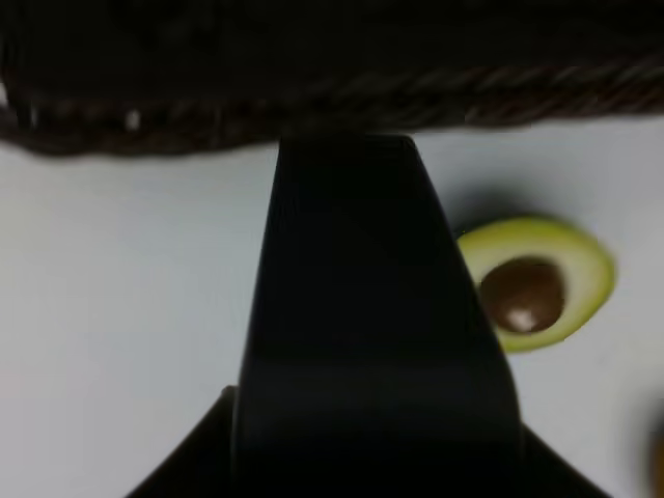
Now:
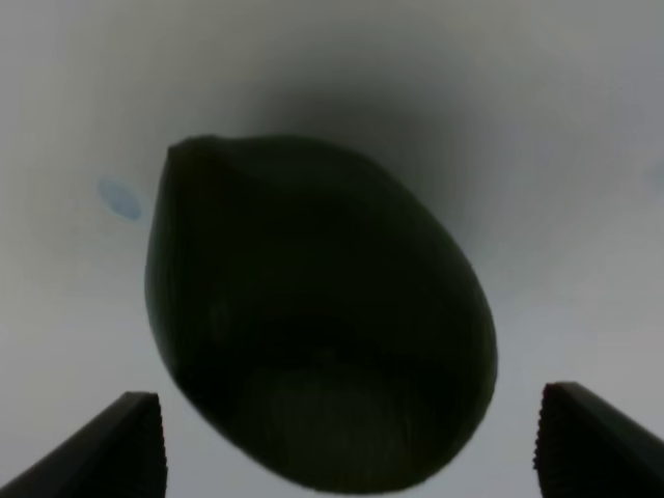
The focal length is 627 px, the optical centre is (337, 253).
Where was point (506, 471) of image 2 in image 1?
out of view
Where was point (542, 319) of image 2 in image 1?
out of view
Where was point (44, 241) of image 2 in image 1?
out of view
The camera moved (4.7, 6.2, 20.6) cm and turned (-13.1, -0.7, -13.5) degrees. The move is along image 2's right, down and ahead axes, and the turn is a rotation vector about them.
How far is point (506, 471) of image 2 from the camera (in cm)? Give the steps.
Same point in image 1: out of view, so can't triangulate
Depth by eye ≈ 20.6 cm
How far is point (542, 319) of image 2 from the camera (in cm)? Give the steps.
Same point in image 1: out of view, so can't triangulate
Depth by eye ≈ 17.1 cm
